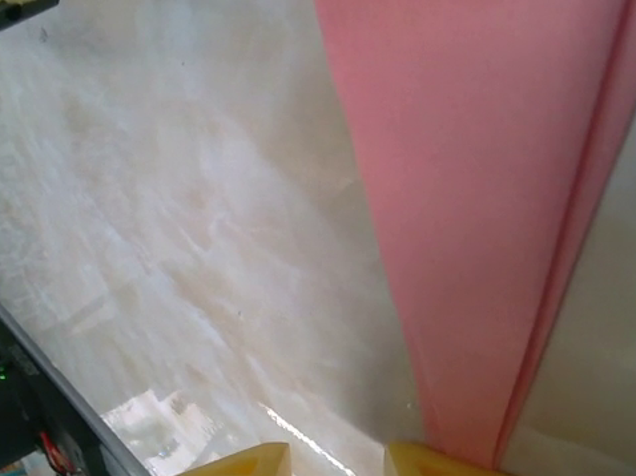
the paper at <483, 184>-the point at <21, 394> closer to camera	The paper at <483, 184>.
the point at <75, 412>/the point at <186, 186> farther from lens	The point at <75, 412>.
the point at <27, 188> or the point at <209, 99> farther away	The point at <27, 188>.
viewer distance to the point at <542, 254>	5.8 cm.
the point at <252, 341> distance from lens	11.4 cm.
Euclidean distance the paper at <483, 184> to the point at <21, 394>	34.7 cm.
